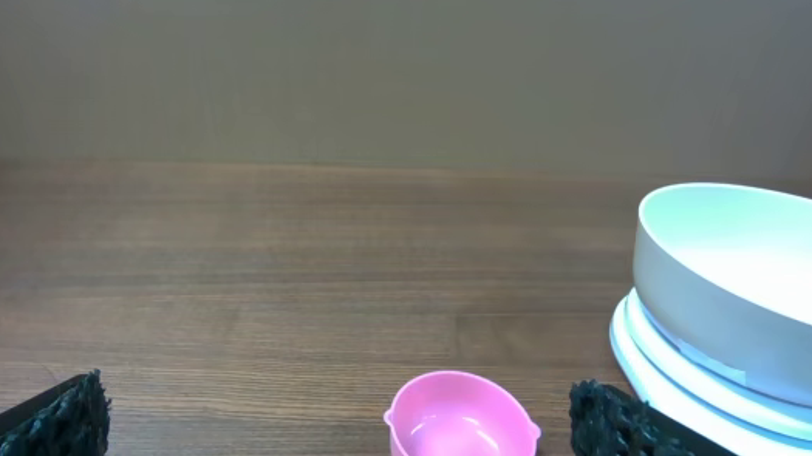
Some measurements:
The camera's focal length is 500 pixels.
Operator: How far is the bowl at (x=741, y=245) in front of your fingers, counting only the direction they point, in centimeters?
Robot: About 24.3 cm.
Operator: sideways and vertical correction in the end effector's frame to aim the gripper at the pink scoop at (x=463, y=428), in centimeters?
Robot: Right 6.3 cm, then down 15.3 cm.
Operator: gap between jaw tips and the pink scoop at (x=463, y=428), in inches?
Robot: About 8.4 in.
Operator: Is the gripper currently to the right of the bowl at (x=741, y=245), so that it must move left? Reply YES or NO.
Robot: NO.
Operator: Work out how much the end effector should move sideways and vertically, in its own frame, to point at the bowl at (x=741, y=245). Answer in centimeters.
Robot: Right 27.8 cm, then down 9.4 cm.
